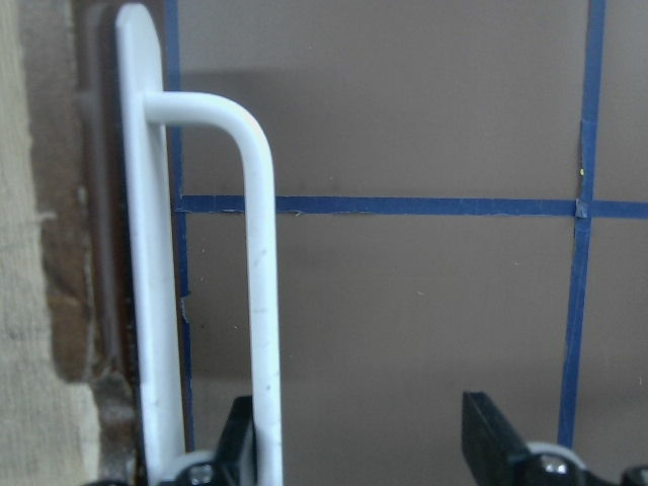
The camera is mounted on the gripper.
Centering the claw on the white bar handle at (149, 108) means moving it 6.9 cm left and 10.3 cm up.
